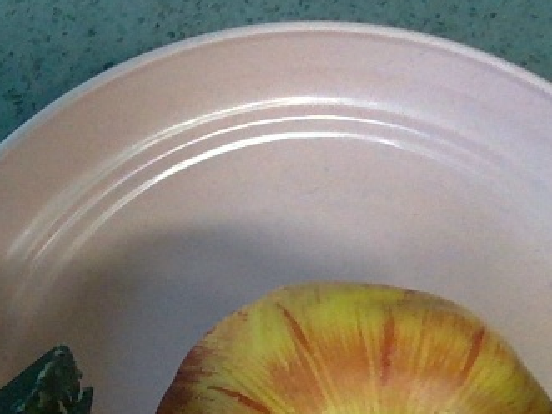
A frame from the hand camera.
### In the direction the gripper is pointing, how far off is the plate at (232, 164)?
80 mm

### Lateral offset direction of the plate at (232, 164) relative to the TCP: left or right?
left

